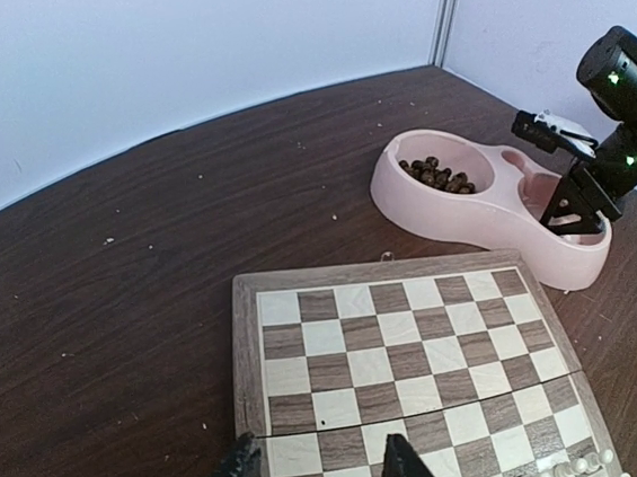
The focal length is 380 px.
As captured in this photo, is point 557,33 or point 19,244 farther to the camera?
point 557,33

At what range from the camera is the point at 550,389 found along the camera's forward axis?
0.823 feet

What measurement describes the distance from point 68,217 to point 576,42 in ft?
2.903

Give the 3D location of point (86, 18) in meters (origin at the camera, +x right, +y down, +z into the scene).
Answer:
(-0.302, -0.291, 0.376)

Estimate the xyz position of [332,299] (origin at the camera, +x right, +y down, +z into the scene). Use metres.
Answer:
(0.011, 0.050, 0.310)

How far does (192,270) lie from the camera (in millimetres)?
356

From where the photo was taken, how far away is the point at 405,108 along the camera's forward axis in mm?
612

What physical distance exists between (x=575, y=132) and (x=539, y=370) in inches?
9.44

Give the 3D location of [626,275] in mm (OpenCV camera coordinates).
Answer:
(392, 43, 372)

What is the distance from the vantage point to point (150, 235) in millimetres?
387

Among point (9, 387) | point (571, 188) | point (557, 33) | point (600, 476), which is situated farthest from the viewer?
point (557, 33)

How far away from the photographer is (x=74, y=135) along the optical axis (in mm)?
462

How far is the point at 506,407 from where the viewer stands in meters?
0.243

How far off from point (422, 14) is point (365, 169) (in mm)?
503

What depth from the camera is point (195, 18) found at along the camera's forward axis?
47.3cm

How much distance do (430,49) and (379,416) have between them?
83.2 cm

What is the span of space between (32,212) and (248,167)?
305 millimetres

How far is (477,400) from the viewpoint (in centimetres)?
24.8

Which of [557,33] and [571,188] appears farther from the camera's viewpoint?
[557,33]

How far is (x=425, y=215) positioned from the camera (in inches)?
15.24

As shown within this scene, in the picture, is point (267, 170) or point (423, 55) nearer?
point (267, 170)

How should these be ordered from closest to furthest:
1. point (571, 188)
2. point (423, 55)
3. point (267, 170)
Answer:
point (571, 188) → point (267, 170) → point (423, 55)

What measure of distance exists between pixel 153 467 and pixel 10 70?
492mm
